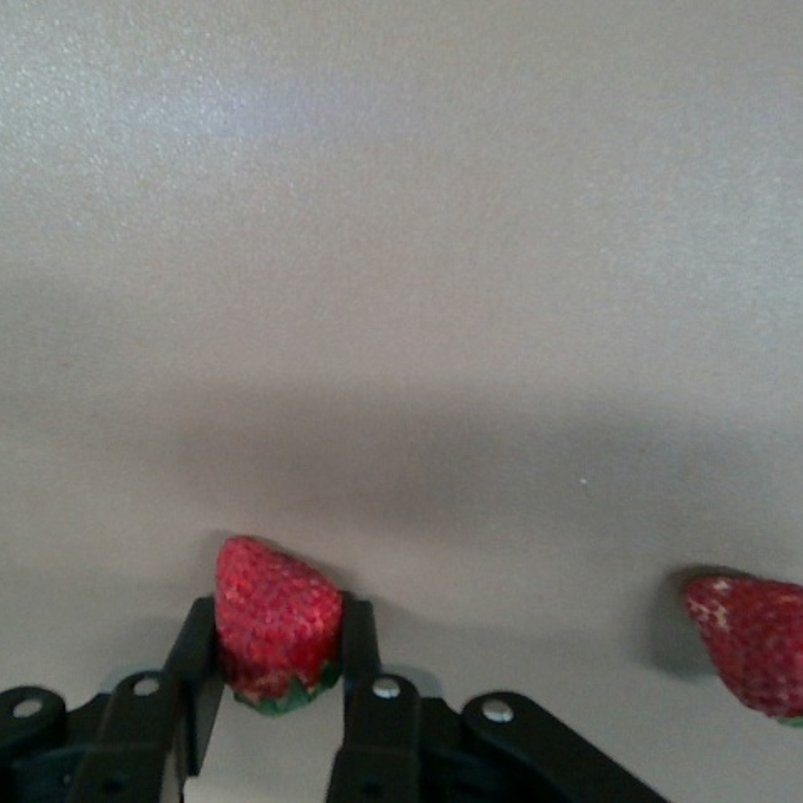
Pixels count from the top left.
Please tell me the depth of the red strawberry at (278,606) as seen from the camera.
(a) 1.5 cm
(b) 3.2 cm
(c) 13.7 cm
(d) 6.6 cm
(c)
The red strawberry at (278,606) width?
(a) 15.2 cm
(b) 2.7 cm
(c) 8.5 cm
(d) 4.8 cm
(b)
